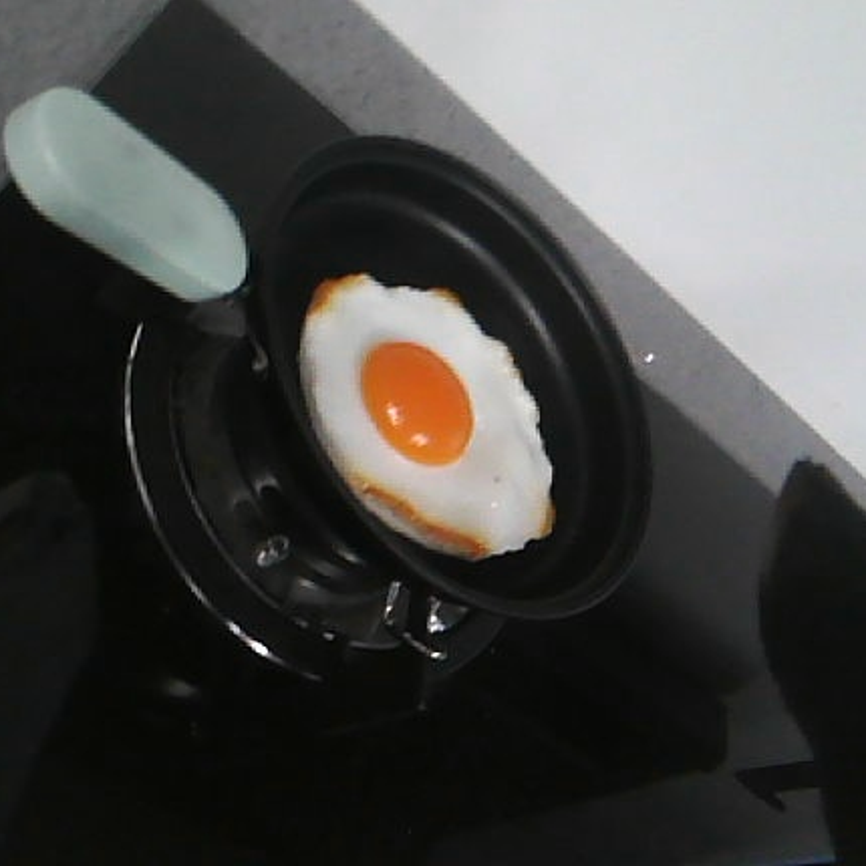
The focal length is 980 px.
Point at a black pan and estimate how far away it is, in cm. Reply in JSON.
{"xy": [389, 210], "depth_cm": 35.0}
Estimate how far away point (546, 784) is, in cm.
37.2
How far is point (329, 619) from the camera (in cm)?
32.1
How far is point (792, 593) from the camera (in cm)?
9.9
